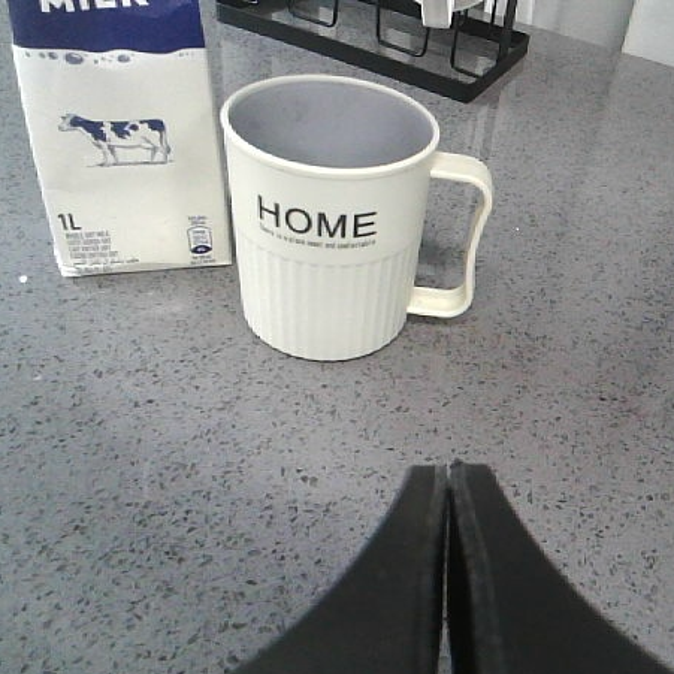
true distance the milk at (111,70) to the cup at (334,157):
9 cm
